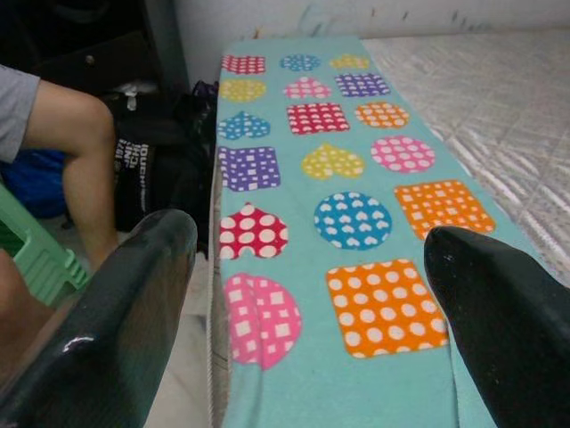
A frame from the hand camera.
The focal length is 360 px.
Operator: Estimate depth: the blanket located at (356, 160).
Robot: About 74.7 cm.
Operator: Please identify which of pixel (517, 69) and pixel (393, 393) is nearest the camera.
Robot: Looks like pixel (393, 393).
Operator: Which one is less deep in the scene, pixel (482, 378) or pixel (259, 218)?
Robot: Pixel (482, 378), I think.
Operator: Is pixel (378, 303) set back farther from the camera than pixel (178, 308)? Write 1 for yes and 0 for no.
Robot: 1
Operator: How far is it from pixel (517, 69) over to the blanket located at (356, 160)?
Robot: It comes to 73.0 cm.
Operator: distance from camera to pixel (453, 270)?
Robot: That's 8.6 cm.
